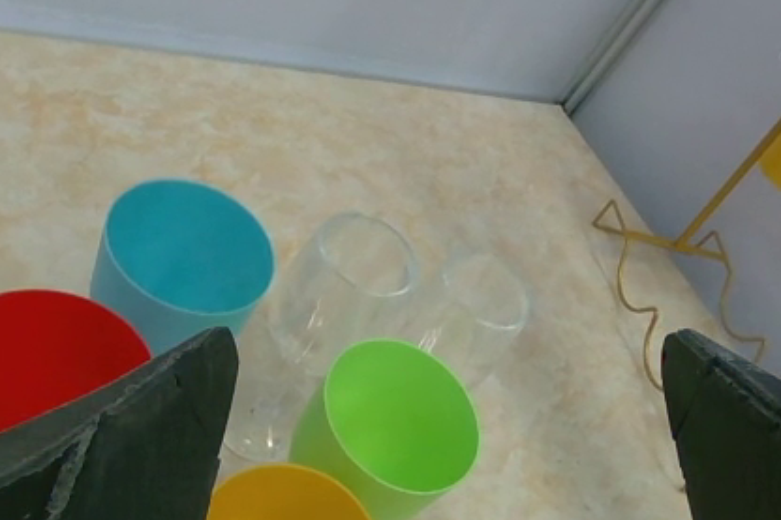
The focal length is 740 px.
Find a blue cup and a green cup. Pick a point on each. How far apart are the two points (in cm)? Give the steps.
Blue cup: at (183, 269), depth ~ 40.8 cm
Green cup: at (387, 425), depth ~ 40.5 cm
Gap across the image ~ 14.3 cm
Depth gap = 40.8 - 40.5 = 0.3 cm
Straight-line distance = sqrt(gap across the image**2 + depth gap**2) = sqrt(14.3**2 + 0.3**2) = 14.3 cm
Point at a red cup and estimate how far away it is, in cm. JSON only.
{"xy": [19, 353], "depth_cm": 30.7}
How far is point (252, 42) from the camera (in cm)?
78.0
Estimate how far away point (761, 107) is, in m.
0.900
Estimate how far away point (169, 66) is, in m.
0.689
